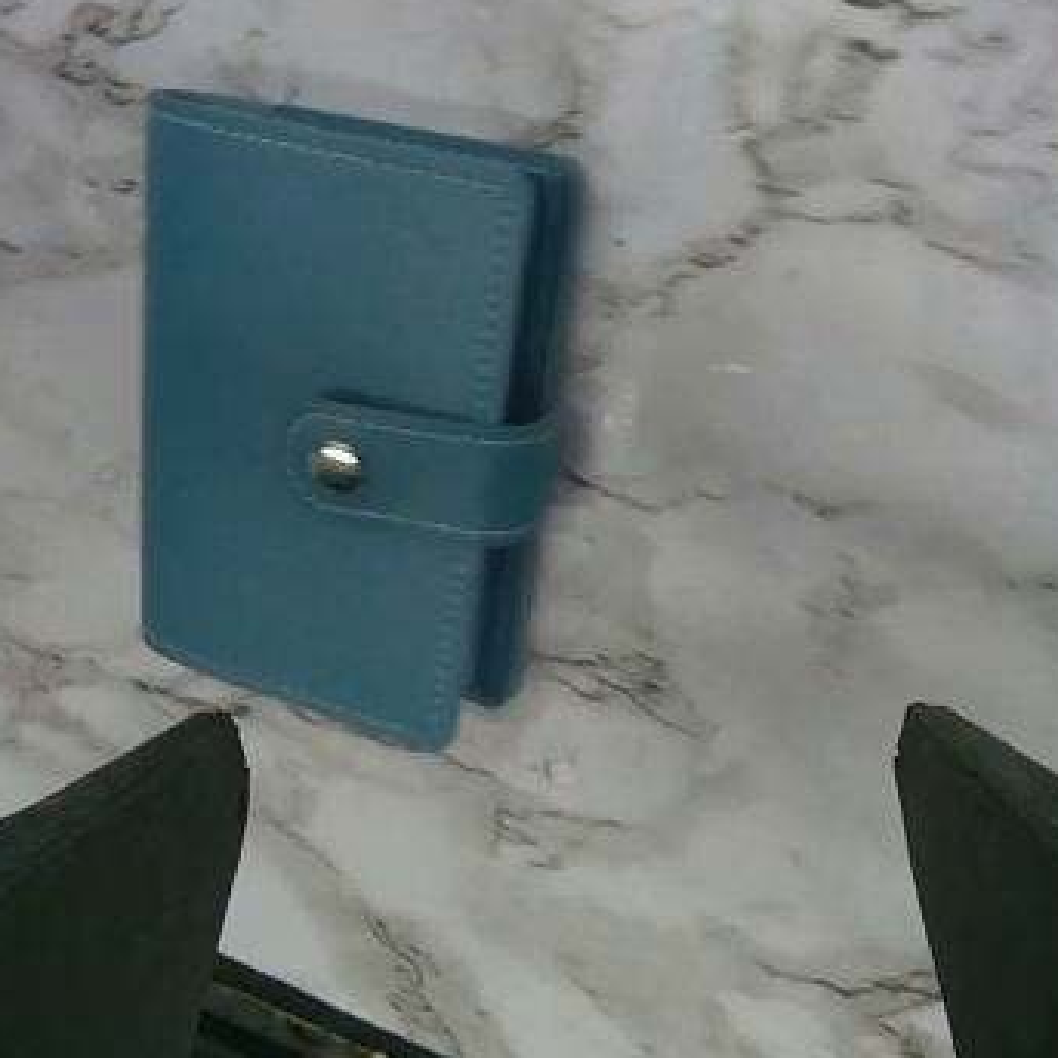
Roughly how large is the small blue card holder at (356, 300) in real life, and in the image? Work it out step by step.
True span ≈ 10.6 cm
Edge pixels: (321, 709), (367, 122)
Span in pixels = √((367 - 321)² + (709 - 122)²) = 589 px
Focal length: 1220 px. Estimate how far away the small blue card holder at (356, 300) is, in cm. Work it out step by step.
Distance = focal length · true span / span in pixels = 1220 · 10.6 / 589 = 22.0 cm
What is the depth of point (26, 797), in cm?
29.9
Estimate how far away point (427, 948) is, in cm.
27.3
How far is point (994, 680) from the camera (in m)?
0.209
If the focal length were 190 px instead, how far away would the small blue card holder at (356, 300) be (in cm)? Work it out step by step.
Distance = focal length · true span / span in pixels = 190 · 10.6 / 589 = 3.4 cm
